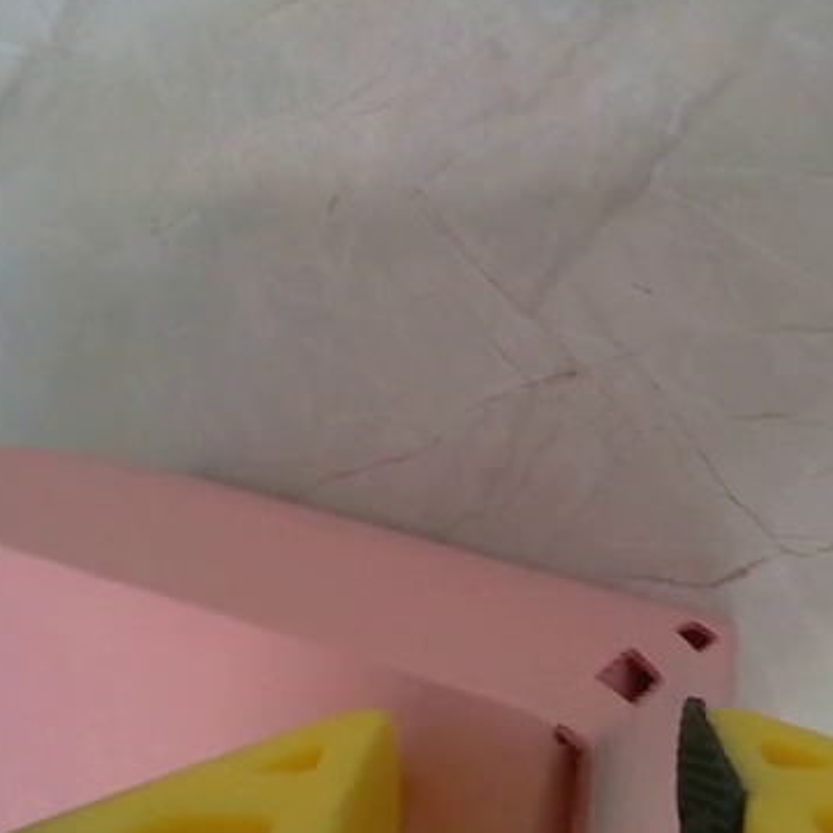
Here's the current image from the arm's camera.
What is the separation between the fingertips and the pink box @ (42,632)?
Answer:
67 millimetres
